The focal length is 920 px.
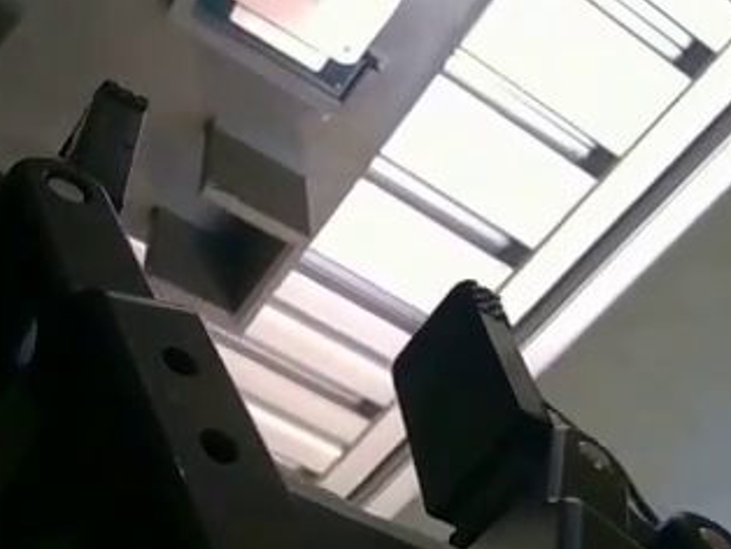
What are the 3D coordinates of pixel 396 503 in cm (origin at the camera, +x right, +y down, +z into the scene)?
(1.1, 8.9, 36.3)

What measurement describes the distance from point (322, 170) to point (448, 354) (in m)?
0.138

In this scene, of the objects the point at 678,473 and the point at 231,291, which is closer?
the point at 231,291

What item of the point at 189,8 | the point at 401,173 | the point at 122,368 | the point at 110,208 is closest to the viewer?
the point at 122,368

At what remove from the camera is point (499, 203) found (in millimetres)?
298

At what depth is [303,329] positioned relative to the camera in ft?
1.039

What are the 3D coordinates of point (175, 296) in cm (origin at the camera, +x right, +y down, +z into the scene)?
(-5.3, 0.6, 25.3)

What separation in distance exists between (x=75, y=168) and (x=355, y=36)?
0.469ft

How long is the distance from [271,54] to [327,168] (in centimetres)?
4.3

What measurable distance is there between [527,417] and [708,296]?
1.329 meters

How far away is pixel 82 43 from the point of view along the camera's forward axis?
0.809 ft

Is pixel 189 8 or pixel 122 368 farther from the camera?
pixel 189 8

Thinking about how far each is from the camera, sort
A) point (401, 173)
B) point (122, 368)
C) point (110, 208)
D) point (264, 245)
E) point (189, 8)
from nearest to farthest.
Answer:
point (122, 368), point (110, 208), point (189, 8), point (264, 245), point (401, 173)

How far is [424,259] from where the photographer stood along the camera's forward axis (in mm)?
307

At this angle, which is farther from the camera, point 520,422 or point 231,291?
point 231,291

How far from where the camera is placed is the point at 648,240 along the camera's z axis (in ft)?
1.017

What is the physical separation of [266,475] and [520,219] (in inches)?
9.22

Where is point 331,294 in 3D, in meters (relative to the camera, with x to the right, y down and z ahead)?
(-0.012, 0.007, 0.310)

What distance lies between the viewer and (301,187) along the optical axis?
0.878 feet

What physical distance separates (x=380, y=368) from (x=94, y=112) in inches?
8.30

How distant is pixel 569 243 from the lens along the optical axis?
309 mm

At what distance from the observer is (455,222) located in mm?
301

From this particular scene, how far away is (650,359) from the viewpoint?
1.425m
